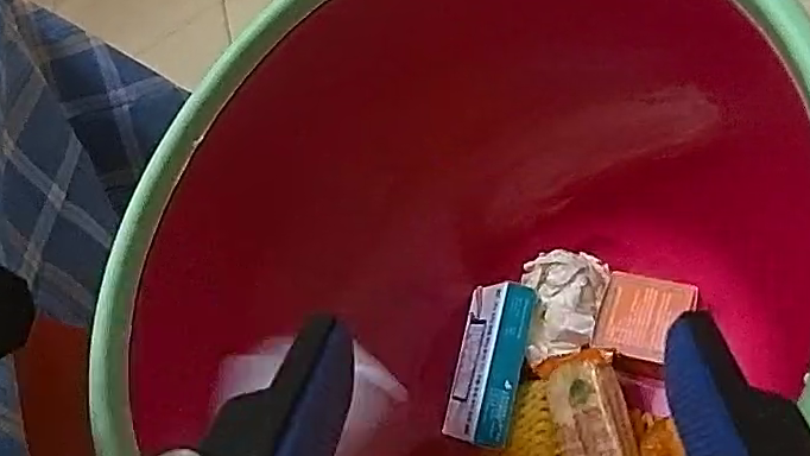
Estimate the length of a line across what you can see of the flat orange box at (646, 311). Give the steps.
True size: about 4.3 cm
Opposite edges: (634, 359), (656, 278)
Size in the image = sqrt((656 - 634)^2 + (359 - 278)^2) = 84 px
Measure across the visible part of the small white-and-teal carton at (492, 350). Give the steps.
True size: about 9.0 cm
Opposite edges: (471, 444), (509, 282)
Size in the image = sqrt((509 - 471)^2 + (444 - 282)^2) = 166 px
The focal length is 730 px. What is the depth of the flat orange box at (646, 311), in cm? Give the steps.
Depth = focal length * true size / size in the image = 730 * 4.3 / 84 = 37.4 cm
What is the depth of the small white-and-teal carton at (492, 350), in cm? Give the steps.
Depth = focal length * true size / size in the image = 730 * 9.0 / 166 = 39.6 cm
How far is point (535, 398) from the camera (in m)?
0.372
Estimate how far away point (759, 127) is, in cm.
23.9
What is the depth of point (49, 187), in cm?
36.5
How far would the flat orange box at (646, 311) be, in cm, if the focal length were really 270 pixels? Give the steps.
Depth = focal length * true size / size in the image = 270 * 4.3 / 84 = 13.8 cm
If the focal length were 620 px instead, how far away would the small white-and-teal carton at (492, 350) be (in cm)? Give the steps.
Depth = focal length * true size / size in the image = 620 * 9.0 / 166 = 33.6 cm
